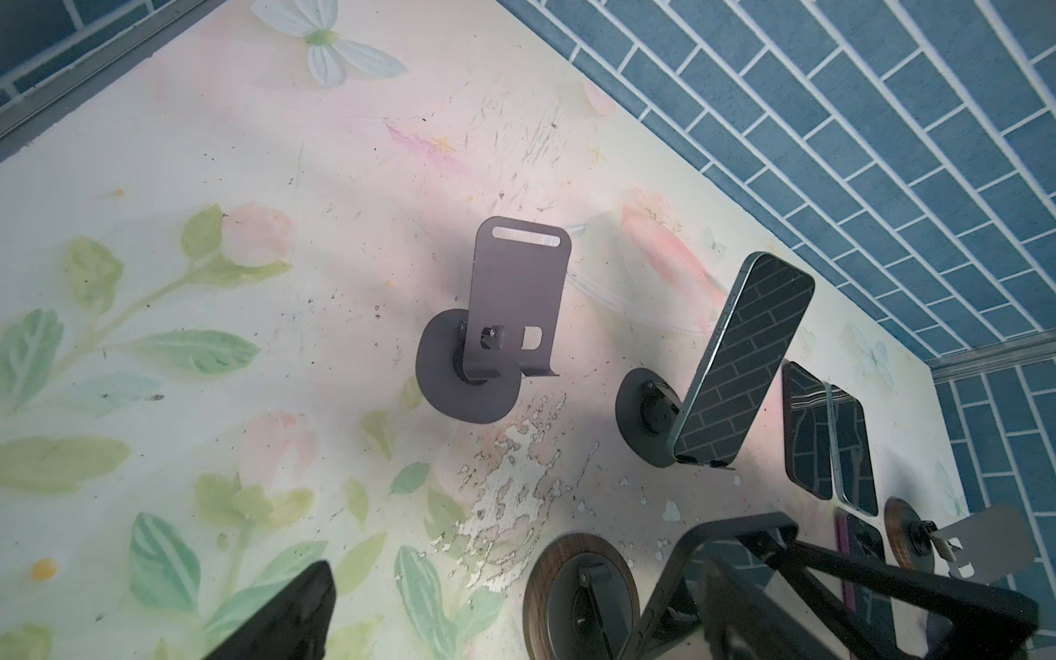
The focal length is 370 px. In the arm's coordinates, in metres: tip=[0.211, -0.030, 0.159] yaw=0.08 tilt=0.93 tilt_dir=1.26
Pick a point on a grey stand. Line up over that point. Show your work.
Grey stand: at (471, 365)
Spot straight below the gripper: (392, 542)
Gap right in the image ≈ 0.023 m
Gap up in the image ≈ 0.089 m
Image right, in the arm's axes = (cos(yaw), sin(yaw)) = (cos(0.08), sin(0.08)) = (0.997, 0.080)
Image up, in the arm's axes = (-sin(yaw), cos(yaw)) = (-0.080, 0.997)
Move = gap right * image right + gap up * image up = 0.023 * (0.997, 0.080) + 0.089 * (-0.080, 0.997) = (0.016, 0.091) m
Goal = tip + move = (0.211, -0.030) + (0.016, 0.091) = (0.227, 0.061) m
Length of the move = sqrt(0.016^2 + 0.091^2) = 0.092 m
Lined up before moving (within 0.02 m)? 0.092 >= 0.02, so no
